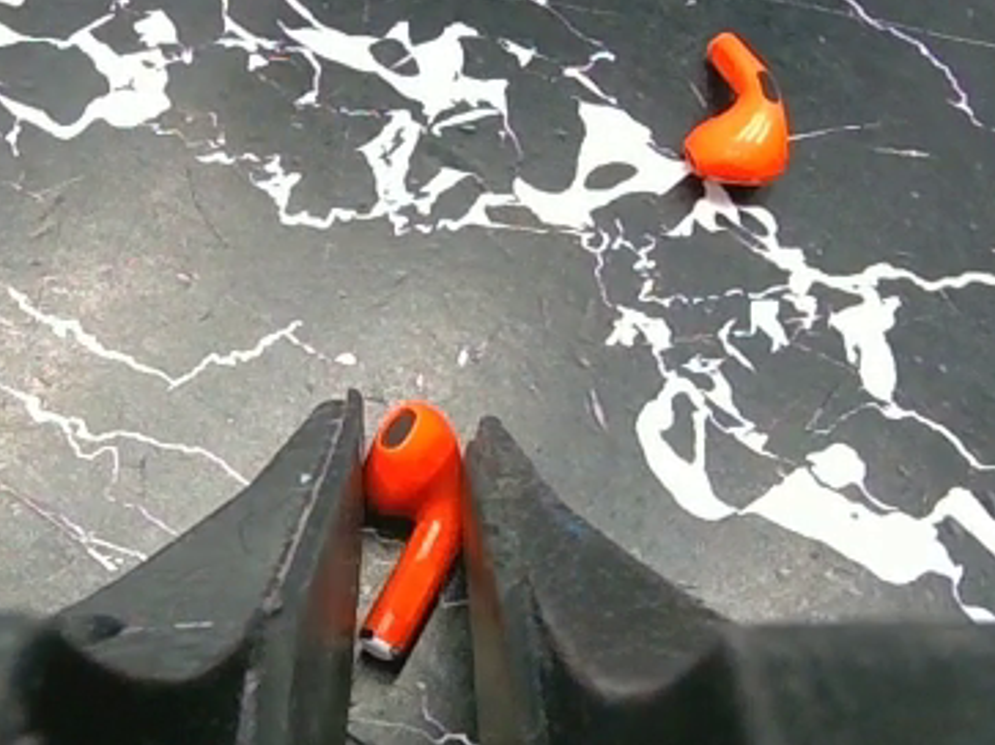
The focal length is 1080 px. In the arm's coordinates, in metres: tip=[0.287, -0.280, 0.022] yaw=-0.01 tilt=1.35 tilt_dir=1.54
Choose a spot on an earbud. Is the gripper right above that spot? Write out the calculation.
Earbud: at (738, 149)
Spot straight below the gripper: (411, 444)
Gap right in the image ≈ 0.052 m
Gap up in the image ≈ 0.052 m
Image right, in the arm's axes = (cos(yaw), sin(yaw)) = (cos(-0.01), sin(-0.01)) = (1.000, -0.010)
Image up, in the arm's axes = (-sin(yaw), cos(yaw)) = (0.010, 1.000)
Move = gap right × image right + gap up × image up = 0.052 × (1.000, -0.010) + 0.052 × (0.010, 1.000) = (0.053, 0.051) m
New position = tip + move = (0.287, -0.280) + (0.053, 0.051) = (0.340, -0.229) m
Length of the move = √(0.053² + 0.051²) = 0.074 m
Lined up (within 0.02 m)? 0.074 ≥ 0.02, so no
